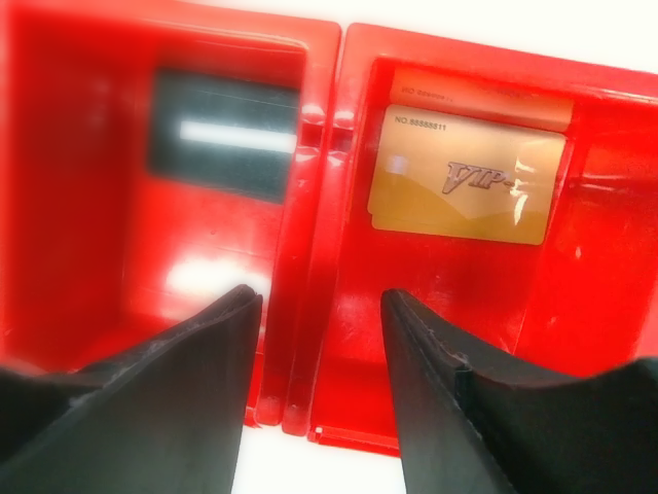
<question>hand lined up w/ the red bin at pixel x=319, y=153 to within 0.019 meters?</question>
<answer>no</answer>
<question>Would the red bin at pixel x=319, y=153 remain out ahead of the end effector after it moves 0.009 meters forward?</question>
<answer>yes</answer>
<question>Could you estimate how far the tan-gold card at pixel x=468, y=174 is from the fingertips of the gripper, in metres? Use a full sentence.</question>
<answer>The gap between the jaw tips and the tan-gold card at pixel x=468, y=174 is about 0.100 meters.</answer>
